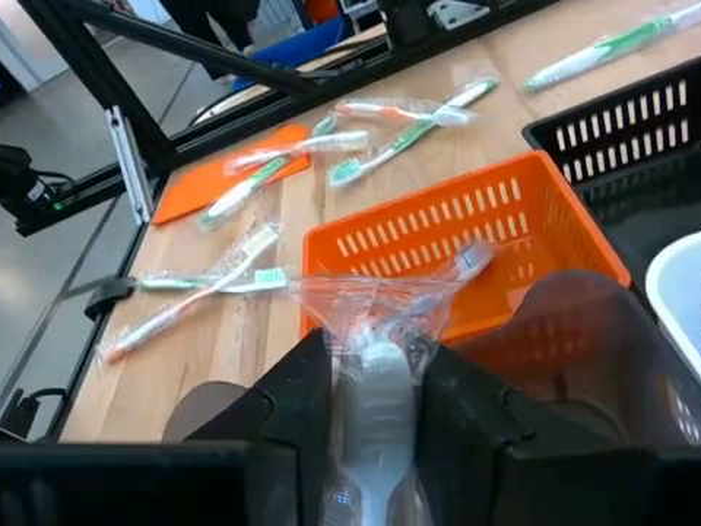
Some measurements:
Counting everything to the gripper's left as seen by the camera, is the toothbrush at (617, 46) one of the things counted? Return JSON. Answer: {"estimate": "no"}
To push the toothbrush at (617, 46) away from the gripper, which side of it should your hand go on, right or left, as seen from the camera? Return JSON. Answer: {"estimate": "left"}
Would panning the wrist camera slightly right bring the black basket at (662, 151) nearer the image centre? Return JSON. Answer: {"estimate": "yes"}
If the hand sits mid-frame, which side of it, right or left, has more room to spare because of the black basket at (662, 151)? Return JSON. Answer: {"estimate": "left"}
